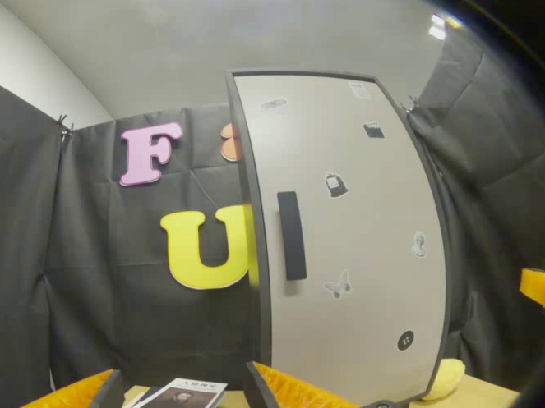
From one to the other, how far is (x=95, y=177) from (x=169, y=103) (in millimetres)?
1792

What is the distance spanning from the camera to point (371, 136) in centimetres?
50.7

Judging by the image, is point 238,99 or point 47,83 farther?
point 47,83

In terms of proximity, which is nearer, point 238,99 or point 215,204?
point 238,99

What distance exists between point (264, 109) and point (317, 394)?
523 mm

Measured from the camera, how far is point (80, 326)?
0.685 m

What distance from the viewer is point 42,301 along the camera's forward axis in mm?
626

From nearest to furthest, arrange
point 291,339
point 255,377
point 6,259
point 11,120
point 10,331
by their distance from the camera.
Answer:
1. point 255,377
2. point 291,339
3. point 10,331
4. point 6,259
5. point 11,120

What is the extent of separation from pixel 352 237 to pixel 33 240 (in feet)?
3.480

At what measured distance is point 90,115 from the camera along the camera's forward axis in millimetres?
1802

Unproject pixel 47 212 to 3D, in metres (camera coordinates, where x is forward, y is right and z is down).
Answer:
(0.789, -0.911, 0.002)

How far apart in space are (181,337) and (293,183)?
0.718 m

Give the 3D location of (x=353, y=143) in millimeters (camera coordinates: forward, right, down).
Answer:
(493, 166, -136)

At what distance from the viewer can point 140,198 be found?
0.948 m

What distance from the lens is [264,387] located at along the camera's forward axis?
103 millimetres

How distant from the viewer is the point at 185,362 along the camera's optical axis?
720mm

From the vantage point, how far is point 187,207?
95.1cm
